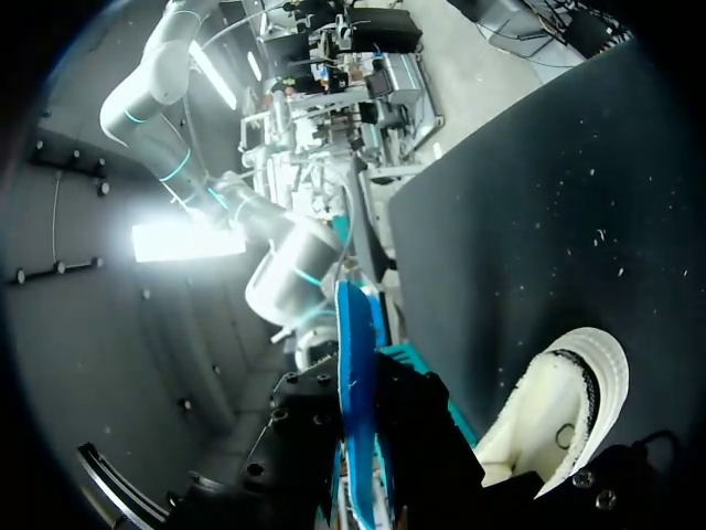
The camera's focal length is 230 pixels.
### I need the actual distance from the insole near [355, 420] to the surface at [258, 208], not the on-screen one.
15.4 inches.

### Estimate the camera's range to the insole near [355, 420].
2.8 inches.

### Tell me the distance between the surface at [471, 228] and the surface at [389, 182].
43.0 inches.

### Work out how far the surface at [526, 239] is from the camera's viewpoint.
6.0 inches.

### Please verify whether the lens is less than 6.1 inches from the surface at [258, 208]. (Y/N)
N.

